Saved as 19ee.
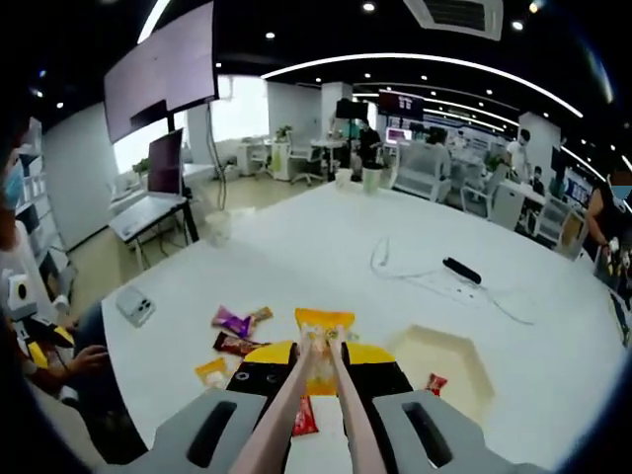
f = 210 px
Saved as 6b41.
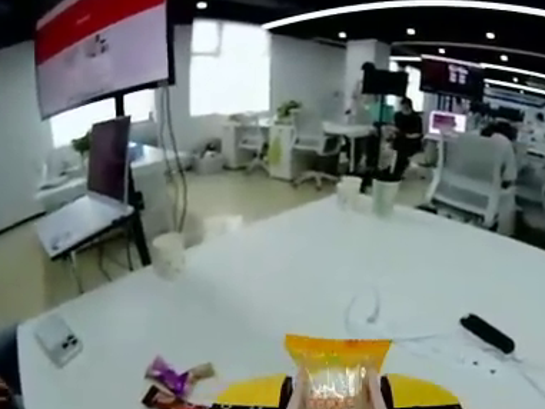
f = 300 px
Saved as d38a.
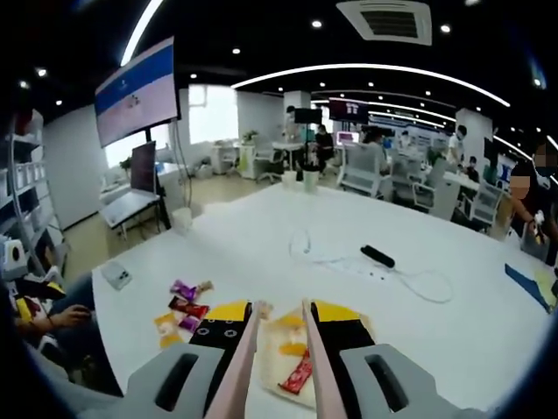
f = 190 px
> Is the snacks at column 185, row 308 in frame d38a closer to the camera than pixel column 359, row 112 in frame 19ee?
yes
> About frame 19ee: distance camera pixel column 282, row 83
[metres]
4.43 m
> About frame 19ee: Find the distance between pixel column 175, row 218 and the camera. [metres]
2.25 m
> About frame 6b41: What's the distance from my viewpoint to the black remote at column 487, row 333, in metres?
0.38 m
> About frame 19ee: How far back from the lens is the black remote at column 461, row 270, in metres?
0.43 m
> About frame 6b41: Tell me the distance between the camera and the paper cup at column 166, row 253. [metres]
0.62 m
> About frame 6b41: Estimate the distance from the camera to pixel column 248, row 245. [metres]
0.77 m
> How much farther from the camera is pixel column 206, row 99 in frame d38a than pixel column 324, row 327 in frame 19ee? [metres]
4.02 m
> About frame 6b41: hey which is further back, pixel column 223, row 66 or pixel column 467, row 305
pixel column 223, row 66
